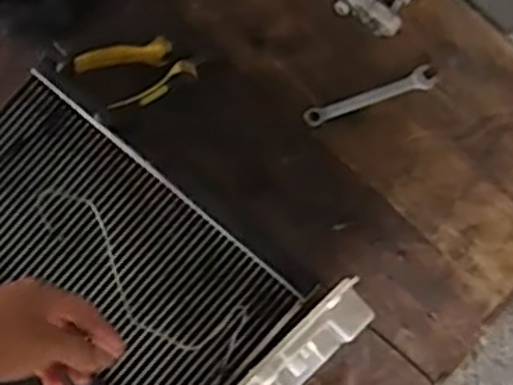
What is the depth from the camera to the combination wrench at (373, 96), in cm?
76.3
